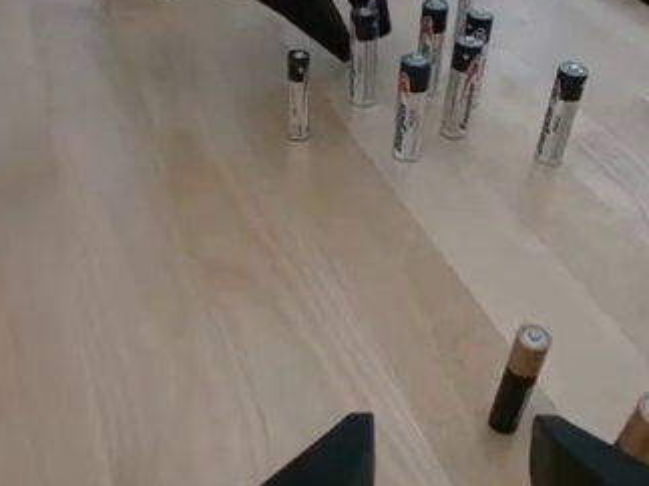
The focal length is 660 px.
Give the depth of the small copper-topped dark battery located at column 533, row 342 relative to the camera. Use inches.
The image puts the small copper-topped dark battery located at column 533, row 342 at a depth of 7.1 inches.
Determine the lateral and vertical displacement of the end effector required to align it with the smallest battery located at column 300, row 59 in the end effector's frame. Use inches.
Along its own axes, the gripper should go toward the smallest battery located at column 300, row 59 by 2.1 inches left and 2.5 inches up.
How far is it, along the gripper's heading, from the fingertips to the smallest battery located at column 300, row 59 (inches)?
Only counting the approach direction, the smallest battery located at column 300, row 59 is forward of the fingertip plane by 8.6 inches.
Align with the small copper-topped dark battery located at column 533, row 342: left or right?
Relative to the gripper, the small copper-topped dark battery located at column 533, row 342 is on the right.
